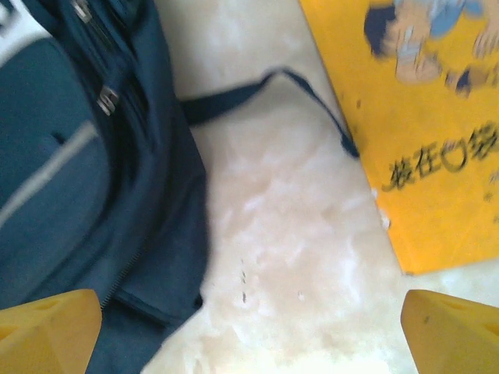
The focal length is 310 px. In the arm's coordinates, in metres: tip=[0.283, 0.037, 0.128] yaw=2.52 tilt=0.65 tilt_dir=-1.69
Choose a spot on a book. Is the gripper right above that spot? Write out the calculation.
Book: at (421, 140)
Spot straight below the gripper: (310, 262)
Offset right in the image ≈ 0.068 m
Offset up in the image ≈ 0.073 m
Image right, in the arm's axes = (cos(yaw), sin(yaw)) = (cos(2.52), sin(2.52)) = (-0.813, 0.582)
Image up, in the arm's axes = (-sin(yaw), cos(yaw)) = (-0.582, -0.813)
Move = offset right * image right + offset up * image up = 0.068 * (-0.813, 0.582) + 0.073 * (-0.582, -0.813) = (-0.098, -0.020) m
New position = tip + move = (0.283, 0.037) + (-0.098, -0.020) = (0.185, 0.017) m
Length of the move = sqrt((-0.098)^2 + (-0.020)^2) = 0.100 m
Lined up (within 0.02 m)? 0.100 >= 0.02, so no
